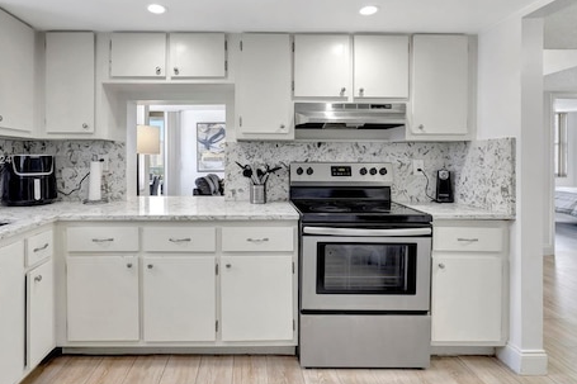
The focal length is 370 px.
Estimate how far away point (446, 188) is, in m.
2.81
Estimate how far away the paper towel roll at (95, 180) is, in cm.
274.2
